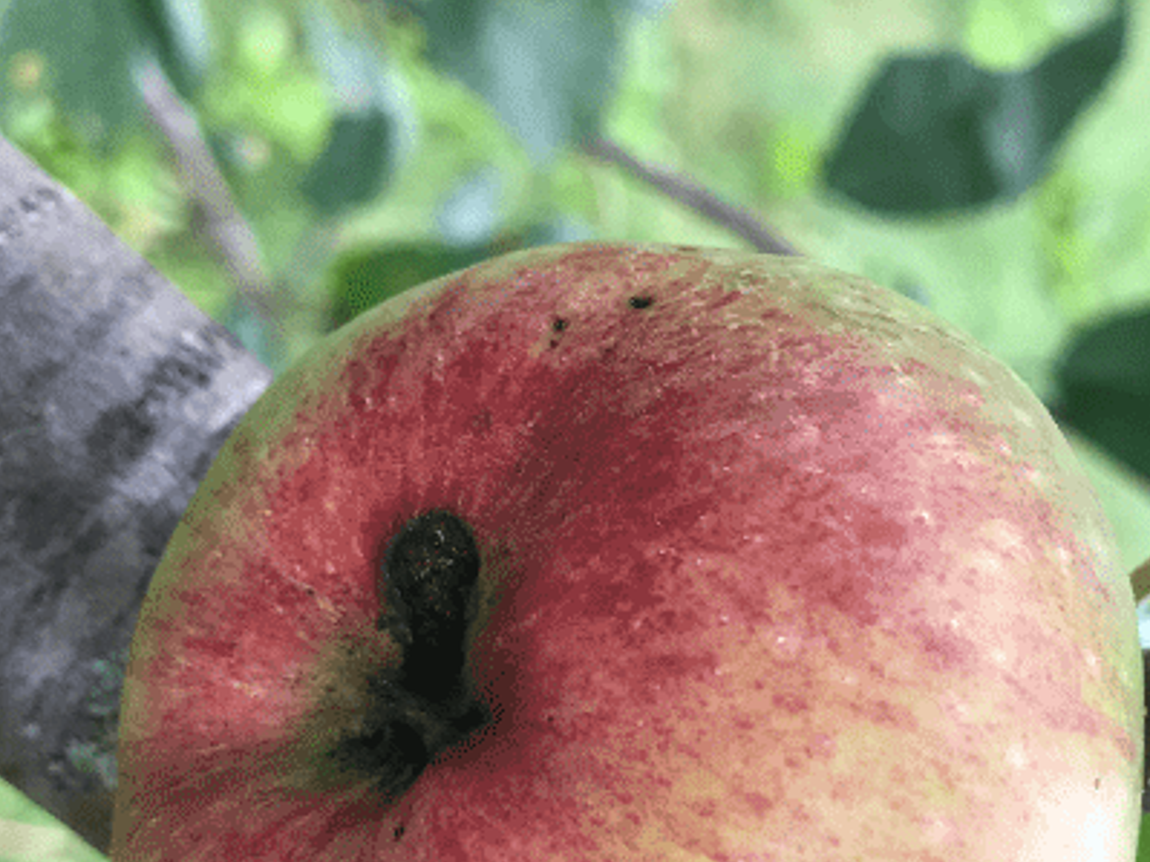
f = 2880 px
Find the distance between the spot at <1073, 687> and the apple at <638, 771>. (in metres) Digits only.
0.031
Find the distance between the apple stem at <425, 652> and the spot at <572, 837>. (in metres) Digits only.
0.029
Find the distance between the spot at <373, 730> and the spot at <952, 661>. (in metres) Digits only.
0.049
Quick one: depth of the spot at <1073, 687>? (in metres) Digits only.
0.201
